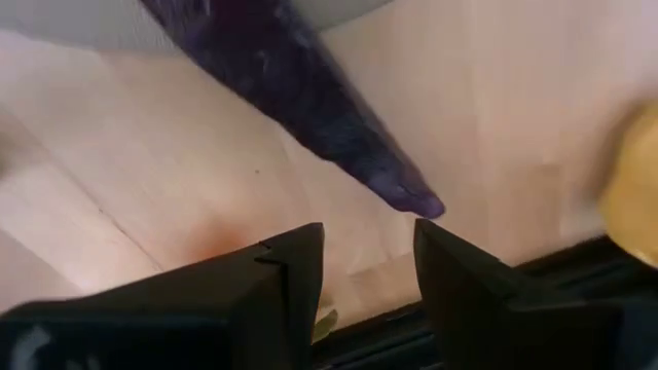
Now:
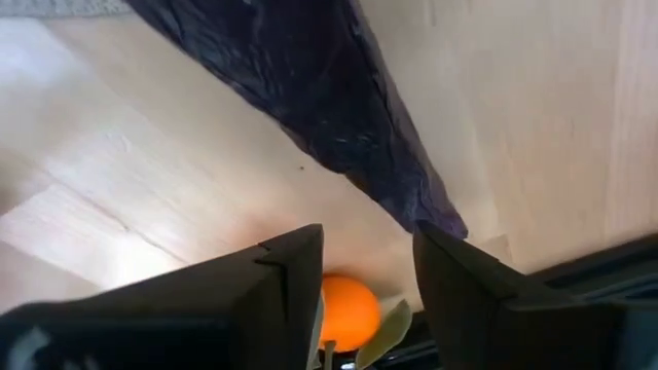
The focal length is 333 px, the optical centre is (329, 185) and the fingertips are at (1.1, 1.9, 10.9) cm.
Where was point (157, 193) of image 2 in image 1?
[137, 182]
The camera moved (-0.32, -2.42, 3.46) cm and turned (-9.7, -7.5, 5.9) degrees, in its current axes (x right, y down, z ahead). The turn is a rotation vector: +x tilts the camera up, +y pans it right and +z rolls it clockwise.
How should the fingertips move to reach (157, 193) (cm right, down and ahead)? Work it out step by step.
Same point in image 1: (137, 182)
Lens distortion: small
Without the rotation = (137, 182) rotated by (9.7, 7.5, -5.9) degrees = (187, 144)
Shift in y = 144 − 193 = -49 px
Pixels from centre = 144 − 185 = -41 px
Depth = (focal length × move down − pixels from centre × move ahead) ÷ shift = (333 × (-2.42) − (-41) × 3.46) ÷ (-49) = (-805.86 − (-141.86)) ÷ (-49) = -664 ÷ (-49) = 13.6 cm
Right of the camera = (x − centre x) × depth ÷ focal length = (157 − 329) × 13.6 ÷ 333 = -7.0 cm
Down from the camera = (y − centre y) × depth ÷ focal length = (193 − 185) × 13.6 ÷ 333 = 0.3 cm
Offset = (right, down, depth) − fingertips = (-7.0, 0.3, 13.6) − (1.1, 1.9, 10.9) = (-8.1, -1.6, 2.7) cm
Between the fingers? no
